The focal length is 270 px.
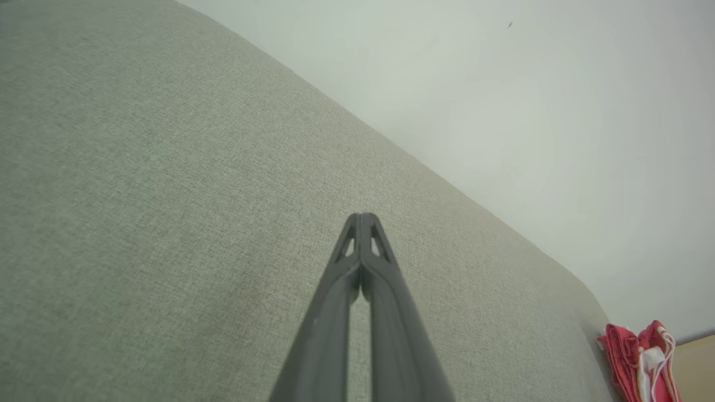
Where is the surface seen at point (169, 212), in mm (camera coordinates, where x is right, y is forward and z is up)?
(-110, 160, -11)

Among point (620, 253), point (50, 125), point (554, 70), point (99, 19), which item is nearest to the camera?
point (50, 125)

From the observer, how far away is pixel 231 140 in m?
0.219

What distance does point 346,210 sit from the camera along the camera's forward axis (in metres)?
0.241

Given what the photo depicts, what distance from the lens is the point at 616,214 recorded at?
651 millimetres

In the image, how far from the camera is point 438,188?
15.75 inches

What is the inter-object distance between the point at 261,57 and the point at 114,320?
1.108 feet

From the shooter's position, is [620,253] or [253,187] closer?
[253,187]

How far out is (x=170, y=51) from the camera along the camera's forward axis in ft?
0.833

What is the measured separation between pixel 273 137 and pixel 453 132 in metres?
0.436

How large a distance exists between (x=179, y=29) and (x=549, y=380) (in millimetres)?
540

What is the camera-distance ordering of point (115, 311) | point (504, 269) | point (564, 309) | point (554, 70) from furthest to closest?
point (554, 70), point (564, 309), point (504, 269), point (115, 311)

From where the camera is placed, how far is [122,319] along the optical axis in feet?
0.404

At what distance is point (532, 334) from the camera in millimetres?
293

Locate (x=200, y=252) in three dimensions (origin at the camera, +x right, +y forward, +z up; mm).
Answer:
(-89, 157, -35)

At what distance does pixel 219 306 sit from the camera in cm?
14.7

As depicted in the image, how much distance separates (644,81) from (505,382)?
0.596 metres

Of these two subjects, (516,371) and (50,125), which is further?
(516,371)

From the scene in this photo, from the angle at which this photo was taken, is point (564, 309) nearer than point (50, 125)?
No

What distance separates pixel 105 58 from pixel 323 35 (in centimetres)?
36.5

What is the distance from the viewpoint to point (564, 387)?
0.274 metres

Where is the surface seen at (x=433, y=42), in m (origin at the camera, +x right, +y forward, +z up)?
(0.141, 0.476, 0.268)

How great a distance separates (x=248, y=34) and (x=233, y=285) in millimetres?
507
